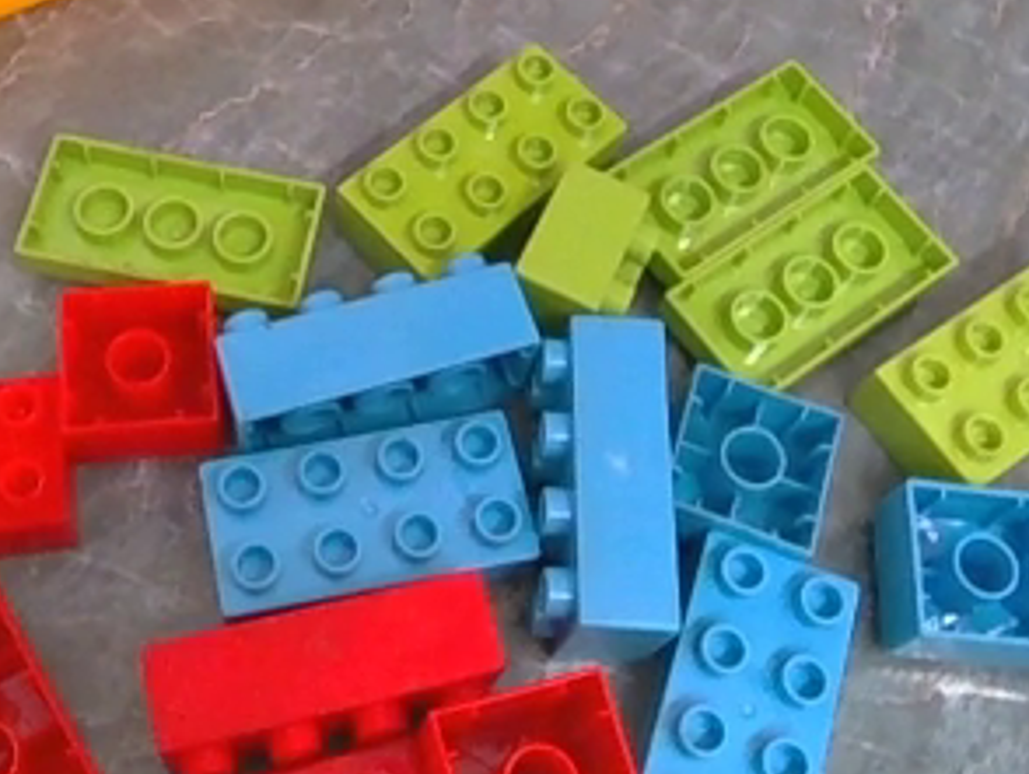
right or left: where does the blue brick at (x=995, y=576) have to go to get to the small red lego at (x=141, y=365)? left
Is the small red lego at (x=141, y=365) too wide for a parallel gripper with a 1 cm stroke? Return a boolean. true
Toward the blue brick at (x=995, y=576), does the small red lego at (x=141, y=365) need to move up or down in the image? down
